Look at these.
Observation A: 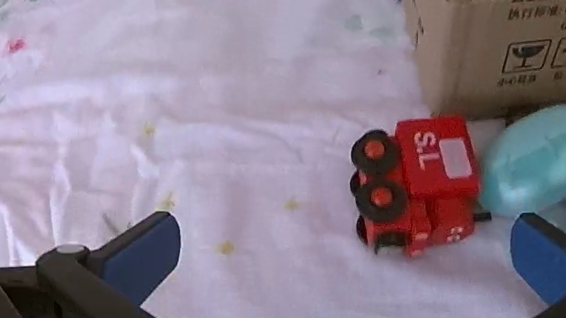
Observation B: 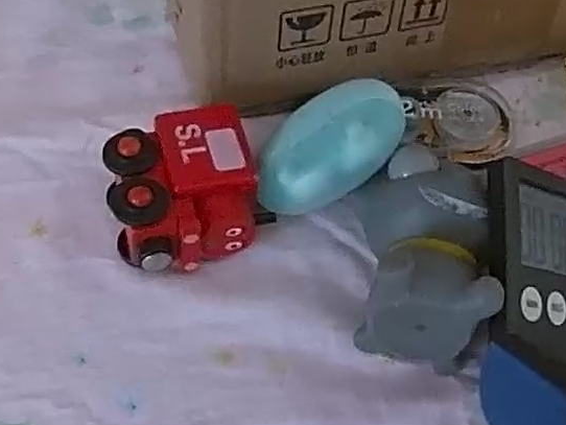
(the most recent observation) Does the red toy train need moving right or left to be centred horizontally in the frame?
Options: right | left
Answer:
right
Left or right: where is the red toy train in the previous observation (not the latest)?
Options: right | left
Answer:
right
